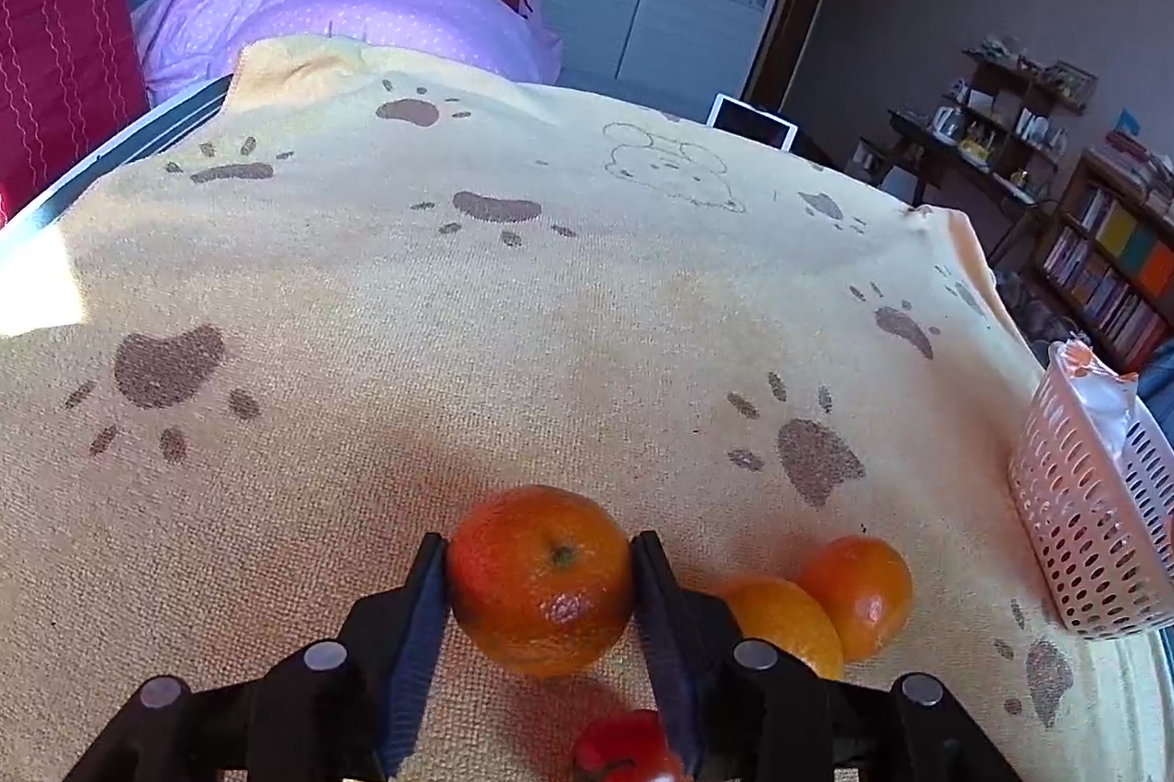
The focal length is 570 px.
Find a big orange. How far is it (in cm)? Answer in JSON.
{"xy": [542, 578], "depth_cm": 9.9}
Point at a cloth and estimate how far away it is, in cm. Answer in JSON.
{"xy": [361, 347], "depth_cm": 18.6}
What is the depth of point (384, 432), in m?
0.167
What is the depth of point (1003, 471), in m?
0.231
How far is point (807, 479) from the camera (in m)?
0.195
